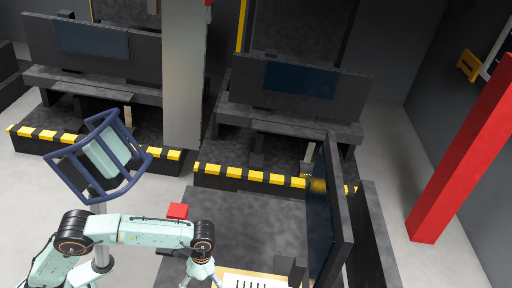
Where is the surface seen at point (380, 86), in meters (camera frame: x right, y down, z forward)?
(1.656, -0.765, 4.804)

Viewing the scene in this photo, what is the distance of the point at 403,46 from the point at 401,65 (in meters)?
0.25

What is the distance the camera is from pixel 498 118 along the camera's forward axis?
2.27 metres

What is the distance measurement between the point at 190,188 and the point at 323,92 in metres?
1.30

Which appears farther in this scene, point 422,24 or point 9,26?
point 9,26

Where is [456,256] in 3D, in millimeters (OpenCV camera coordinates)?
(1641, 921, 2955)

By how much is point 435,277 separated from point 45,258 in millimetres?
2713

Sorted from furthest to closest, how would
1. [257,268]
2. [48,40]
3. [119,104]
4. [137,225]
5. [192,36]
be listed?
[119,104], [48,40], [192,36], [257,268], [137,225]

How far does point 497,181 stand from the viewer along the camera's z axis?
2.88 m

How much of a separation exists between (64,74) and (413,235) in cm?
317.4

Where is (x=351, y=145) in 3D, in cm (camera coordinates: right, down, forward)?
(86.4, 1.4, 326.9)

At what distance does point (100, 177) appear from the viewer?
1.03 m

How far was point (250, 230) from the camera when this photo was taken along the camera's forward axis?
6.081 feet

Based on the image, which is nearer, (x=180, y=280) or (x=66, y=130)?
(x=180, y=280)

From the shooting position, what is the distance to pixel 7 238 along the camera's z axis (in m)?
2.51

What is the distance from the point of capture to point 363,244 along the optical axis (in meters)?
1.50

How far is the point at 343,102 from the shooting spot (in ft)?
9.14

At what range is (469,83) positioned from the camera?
11.398ft

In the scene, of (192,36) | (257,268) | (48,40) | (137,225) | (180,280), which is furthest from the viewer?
(48,40)

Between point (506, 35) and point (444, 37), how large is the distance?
1.15 meters

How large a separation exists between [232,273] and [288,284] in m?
0.25

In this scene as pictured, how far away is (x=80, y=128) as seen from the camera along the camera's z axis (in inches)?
122.57

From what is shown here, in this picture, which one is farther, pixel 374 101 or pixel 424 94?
pixel 374 101
